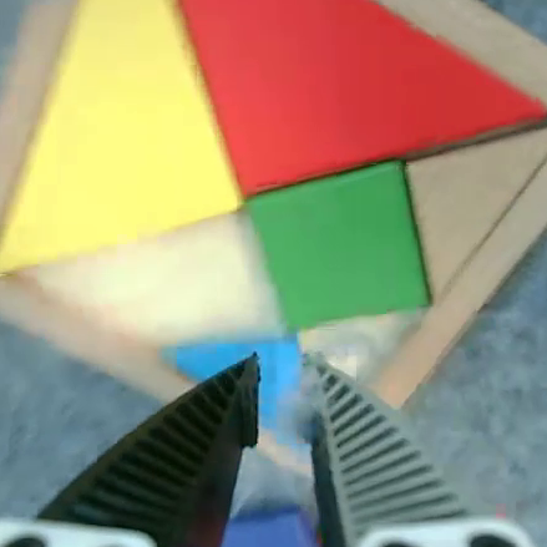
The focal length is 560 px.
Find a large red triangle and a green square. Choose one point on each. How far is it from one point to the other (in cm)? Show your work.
Large red triangle: pixel (338, 71), depth ≈ 11.7 cm
Green square: pixel (338, 241), depth ≈ 13.0 cm
Offset in the image plane ≈ 3.4 cm
Depth offset = 13.0 − 11.7 = 1.3 cm
Total distance = √(offset in the image plane² + depth offset²) = √(3.4² + 1.3²) = 3.6 cm
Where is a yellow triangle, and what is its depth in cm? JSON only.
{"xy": [121, 135], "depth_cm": 12.6}
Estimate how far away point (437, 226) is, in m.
0.130
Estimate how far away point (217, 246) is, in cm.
14.2
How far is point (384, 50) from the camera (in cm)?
11.4
